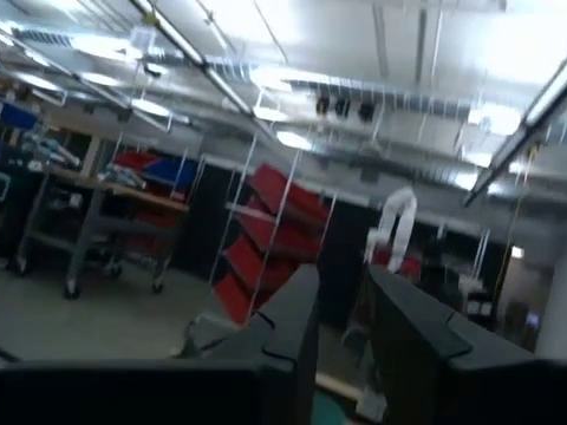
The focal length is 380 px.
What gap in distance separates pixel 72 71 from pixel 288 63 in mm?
2917

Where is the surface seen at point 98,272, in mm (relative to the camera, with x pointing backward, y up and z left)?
(-4052, -615, 1895)

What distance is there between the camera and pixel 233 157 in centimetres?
503.0

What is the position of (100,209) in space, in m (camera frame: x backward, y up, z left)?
(-3.485, 0.026, 1.606)

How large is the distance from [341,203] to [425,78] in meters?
1.506

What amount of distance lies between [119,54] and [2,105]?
1.412m

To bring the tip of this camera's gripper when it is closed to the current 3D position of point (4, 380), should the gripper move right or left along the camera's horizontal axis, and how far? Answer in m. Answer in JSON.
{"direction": "left", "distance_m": 0.043}

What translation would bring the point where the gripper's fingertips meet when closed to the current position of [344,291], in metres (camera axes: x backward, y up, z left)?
(-3.806, -0.791, -0.615)

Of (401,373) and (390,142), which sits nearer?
(401,373)

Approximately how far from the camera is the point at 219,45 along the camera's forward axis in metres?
3.620

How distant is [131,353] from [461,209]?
3505 millimetres

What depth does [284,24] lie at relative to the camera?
3082 mm

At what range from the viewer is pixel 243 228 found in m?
3.139

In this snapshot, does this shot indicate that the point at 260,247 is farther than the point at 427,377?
Yes

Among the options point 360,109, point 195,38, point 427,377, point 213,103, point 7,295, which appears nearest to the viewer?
point 427,377

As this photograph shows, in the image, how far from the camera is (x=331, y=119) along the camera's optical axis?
160.83 inches

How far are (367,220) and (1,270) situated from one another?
3.297 meters

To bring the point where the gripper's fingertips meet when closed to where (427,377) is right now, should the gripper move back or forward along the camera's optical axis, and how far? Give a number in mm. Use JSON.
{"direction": "back", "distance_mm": 44}

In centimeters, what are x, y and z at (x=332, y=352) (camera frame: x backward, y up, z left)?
(-348.3, -128.8, -45.4)

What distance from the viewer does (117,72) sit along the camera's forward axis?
485.1 centimetres

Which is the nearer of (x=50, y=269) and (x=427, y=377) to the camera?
(x=427, y=377)

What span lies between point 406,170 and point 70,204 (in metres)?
3.493

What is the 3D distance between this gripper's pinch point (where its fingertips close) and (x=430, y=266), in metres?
0.634

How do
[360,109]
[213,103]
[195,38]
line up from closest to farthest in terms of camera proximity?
1. [195,38]
2. [360,109]
3. [213,103]

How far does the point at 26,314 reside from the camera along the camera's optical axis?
8.374 feet

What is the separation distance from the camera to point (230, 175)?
497.6cm

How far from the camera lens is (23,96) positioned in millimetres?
5022
